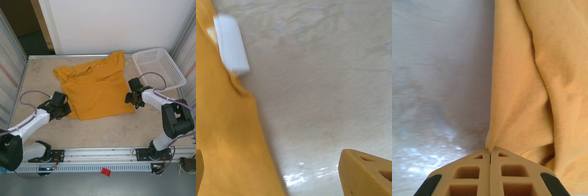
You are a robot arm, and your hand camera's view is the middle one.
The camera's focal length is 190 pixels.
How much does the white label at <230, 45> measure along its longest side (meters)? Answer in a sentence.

The overall length of the white label at <230, 45> works out to 0.037 meters.

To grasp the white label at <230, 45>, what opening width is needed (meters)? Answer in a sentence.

Width-wise, the white label at <230, 45> comes in at 0.014 meters.

